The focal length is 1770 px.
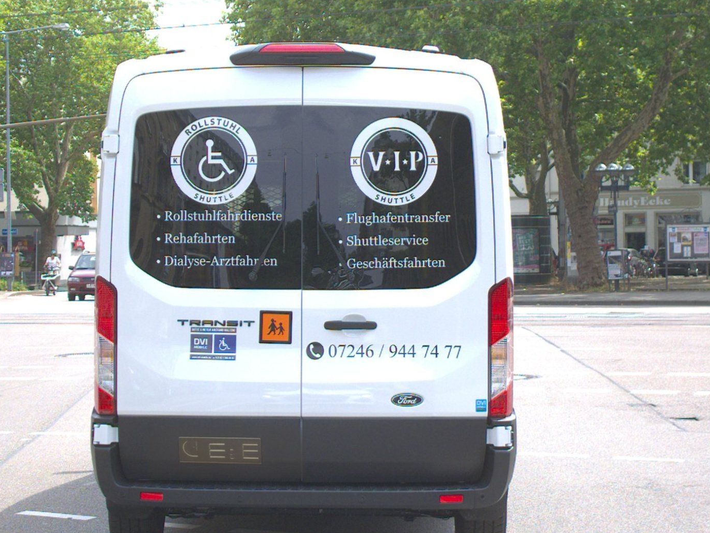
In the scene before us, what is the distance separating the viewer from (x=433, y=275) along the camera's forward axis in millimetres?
7734

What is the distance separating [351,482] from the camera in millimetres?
7664

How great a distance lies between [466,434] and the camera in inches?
302

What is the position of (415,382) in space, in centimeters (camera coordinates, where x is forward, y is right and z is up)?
(765, 26, -50)

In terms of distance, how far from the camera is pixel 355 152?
25.4 feet

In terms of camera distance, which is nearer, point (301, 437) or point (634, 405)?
point (301, 437)

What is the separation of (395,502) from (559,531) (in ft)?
8.02

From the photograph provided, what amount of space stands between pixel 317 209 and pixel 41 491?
4.17 meters

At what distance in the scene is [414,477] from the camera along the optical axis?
7.70 metres

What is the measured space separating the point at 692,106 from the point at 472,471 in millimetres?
55723

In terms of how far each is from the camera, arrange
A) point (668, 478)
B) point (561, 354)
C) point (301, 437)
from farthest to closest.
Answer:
point (561, 354) > point (668, 478) > point (301, 437)

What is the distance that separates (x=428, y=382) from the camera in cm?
765

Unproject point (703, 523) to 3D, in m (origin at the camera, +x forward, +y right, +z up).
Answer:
(10.17, 1.99, -1.47)

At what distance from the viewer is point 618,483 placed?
1167 centimetres

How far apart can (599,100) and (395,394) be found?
181ft

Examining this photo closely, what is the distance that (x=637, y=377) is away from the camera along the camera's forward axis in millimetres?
18941

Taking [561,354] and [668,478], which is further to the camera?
[561,354]

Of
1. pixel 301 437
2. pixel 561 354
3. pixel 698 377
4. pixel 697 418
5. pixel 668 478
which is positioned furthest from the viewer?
pixel 561 354

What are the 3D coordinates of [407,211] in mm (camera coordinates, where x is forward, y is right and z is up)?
(7663, 226, 237)

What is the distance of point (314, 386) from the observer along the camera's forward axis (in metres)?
7.65

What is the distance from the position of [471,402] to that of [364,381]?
48 centimetres

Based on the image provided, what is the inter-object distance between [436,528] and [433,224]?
5.70ft

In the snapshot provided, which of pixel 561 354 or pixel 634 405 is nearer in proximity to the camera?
pixel 634 405
